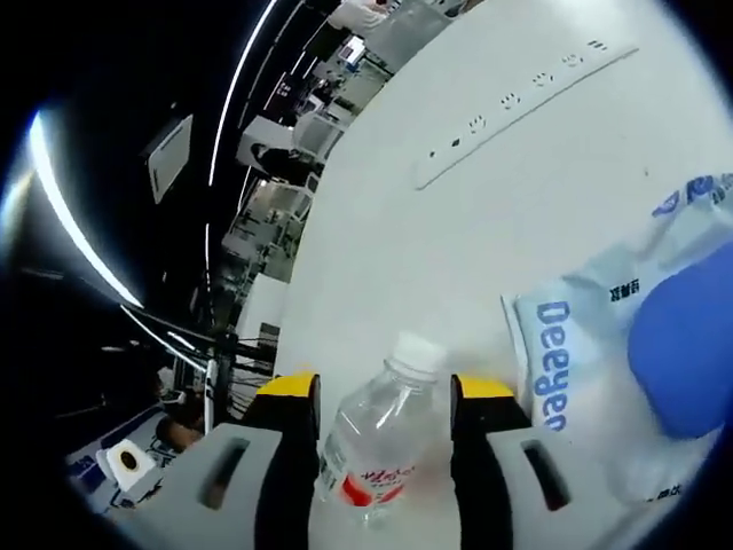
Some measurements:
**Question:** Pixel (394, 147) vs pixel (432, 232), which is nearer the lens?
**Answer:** pixel (432, 232)

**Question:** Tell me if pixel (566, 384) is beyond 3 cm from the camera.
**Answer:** yep

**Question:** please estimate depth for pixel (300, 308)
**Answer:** 43.9 cm

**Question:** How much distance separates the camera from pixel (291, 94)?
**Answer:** 249.5 cm

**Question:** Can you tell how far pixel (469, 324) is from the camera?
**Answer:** 14.0 cm

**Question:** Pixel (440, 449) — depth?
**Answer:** 11.6 cm

